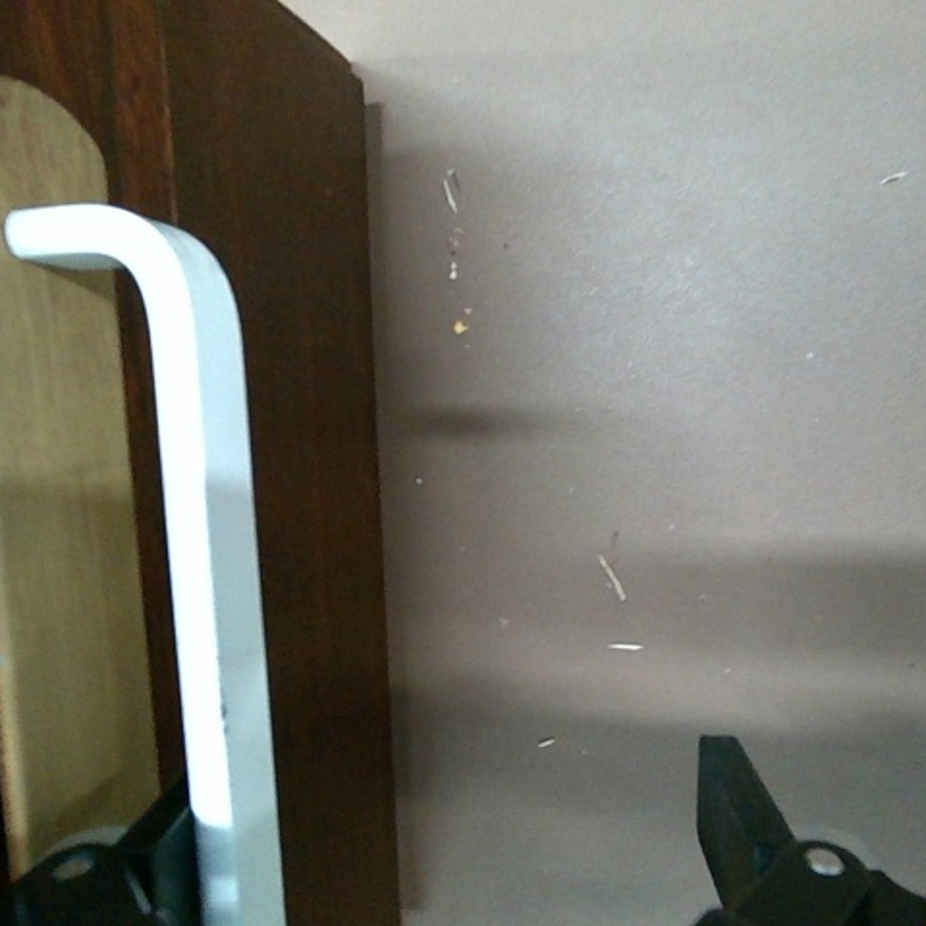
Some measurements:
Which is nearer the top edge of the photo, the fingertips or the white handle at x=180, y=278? The white handle at x=180, y=278.
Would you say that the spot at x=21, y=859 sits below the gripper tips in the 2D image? Yes.
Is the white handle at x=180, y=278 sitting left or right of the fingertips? Left.
